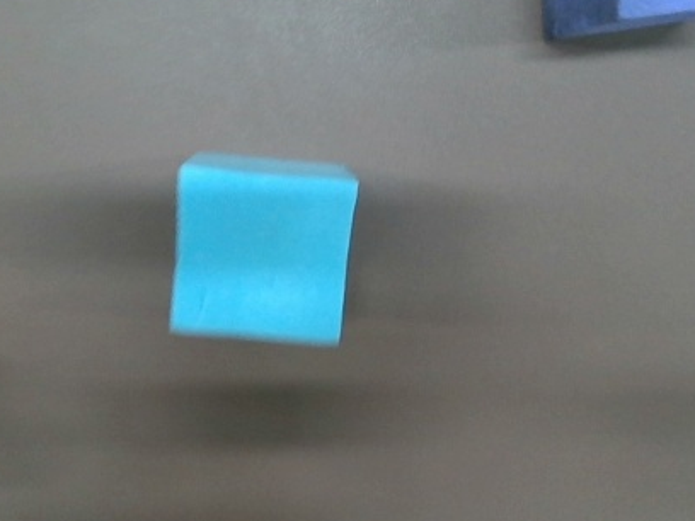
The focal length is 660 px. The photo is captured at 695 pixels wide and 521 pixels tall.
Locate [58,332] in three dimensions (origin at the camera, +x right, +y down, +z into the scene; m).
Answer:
(-0.130, 0.032, 0.285)

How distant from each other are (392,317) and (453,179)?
6.6cm

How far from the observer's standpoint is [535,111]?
289 mm

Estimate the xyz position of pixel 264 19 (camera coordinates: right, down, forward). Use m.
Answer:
(-0.033, -0.096, 0.268)

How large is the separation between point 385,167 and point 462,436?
0.13 m

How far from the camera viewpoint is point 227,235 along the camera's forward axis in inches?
8.87

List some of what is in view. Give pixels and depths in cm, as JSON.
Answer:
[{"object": "block", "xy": [264, 249], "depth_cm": 22.8}]

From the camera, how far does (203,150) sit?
10.86 inches

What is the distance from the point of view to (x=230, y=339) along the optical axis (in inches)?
11.63

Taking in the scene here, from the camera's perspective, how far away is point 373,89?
0.915 feet

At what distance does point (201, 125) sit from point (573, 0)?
0.485ft

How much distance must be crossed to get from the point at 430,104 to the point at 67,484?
0.796 feet

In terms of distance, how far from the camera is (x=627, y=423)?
1.075ft

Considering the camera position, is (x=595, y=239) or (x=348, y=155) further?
(x=595, y=239)

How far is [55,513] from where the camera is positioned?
0.999ft

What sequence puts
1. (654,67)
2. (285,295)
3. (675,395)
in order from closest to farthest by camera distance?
1. (285,295)
2. (654,67)
3. (675,395)

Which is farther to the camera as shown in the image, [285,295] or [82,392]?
[82,392]

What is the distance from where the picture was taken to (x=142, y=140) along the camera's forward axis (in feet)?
0.89
